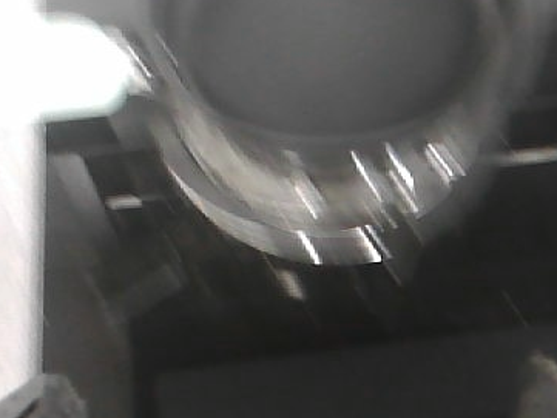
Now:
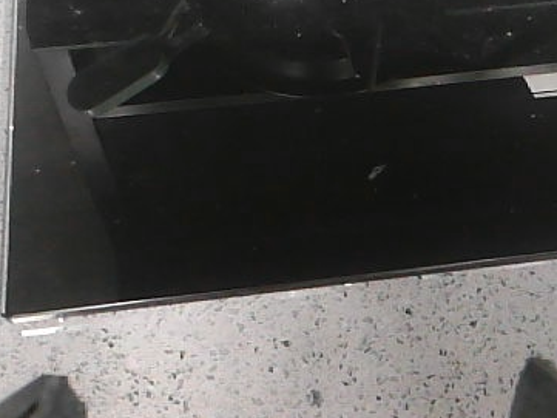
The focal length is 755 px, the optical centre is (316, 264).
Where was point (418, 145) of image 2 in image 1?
out of view
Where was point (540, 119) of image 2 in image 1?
hidden
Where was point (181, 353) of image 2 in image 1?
out of view
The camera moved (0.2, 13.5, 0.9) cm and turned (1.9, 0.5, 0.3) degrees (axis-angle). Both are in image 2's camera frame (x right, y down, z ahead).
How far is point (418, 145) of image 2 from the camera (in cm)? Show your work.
Match in image 1: out of view, so can't triangulate
Depth ≈ 31.7 cm
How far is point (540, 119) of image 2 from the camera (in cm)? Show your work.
Match in image 1: hidden, so can't triangulate
Depth ≈ 32.4 cm
